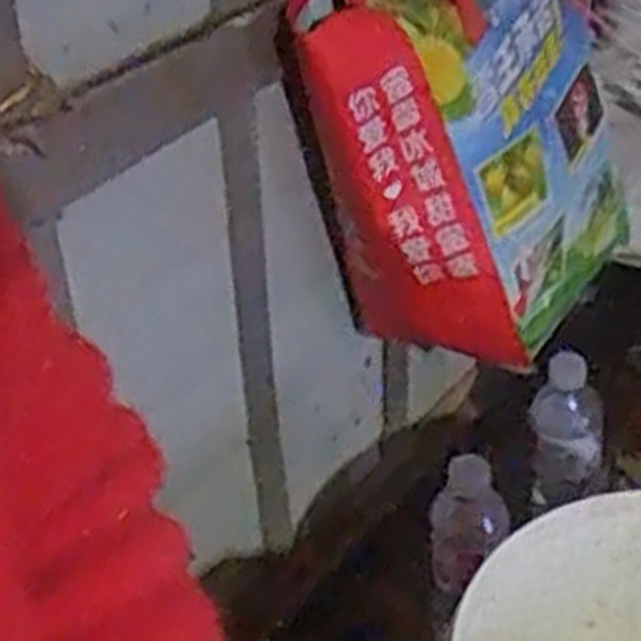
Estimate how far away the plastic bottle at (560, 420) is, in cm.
103.9
